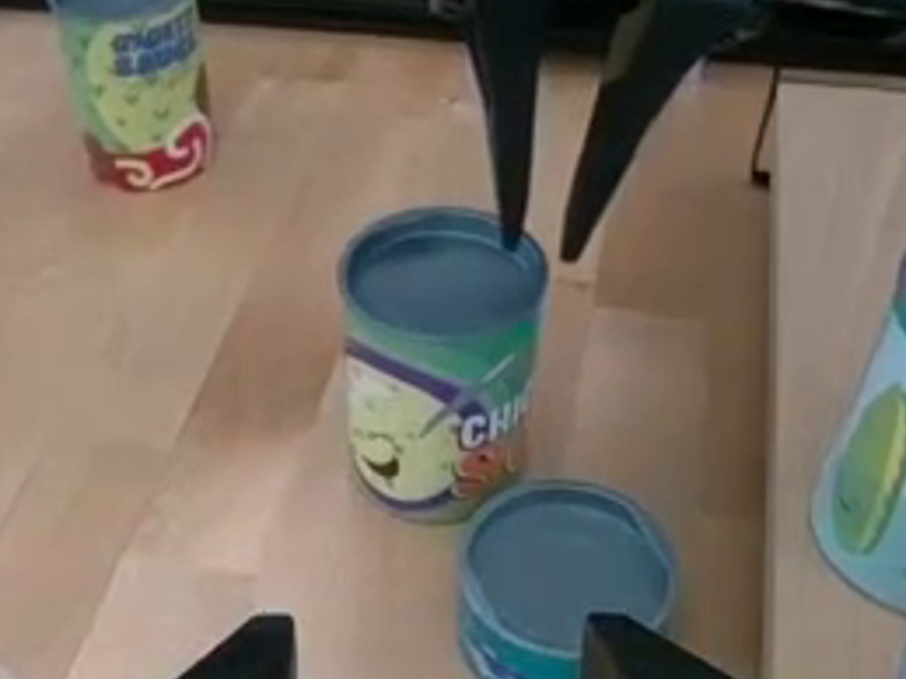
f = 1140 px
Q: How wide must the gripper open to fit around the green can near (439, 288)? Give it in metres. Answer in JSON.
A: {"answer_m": 0.057}
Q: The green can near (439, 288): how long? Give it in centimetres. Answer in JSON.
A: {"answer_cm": 10.1}
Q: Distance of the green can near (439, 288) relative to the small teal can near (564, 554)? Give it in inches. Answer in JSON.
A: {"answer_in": 3.5}
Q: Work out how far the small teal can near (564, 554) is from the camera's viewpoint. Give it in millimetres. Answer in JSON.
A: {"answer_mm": 342}
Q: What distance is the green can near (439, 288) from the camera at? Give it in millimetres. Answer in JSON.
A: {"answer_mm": 348}
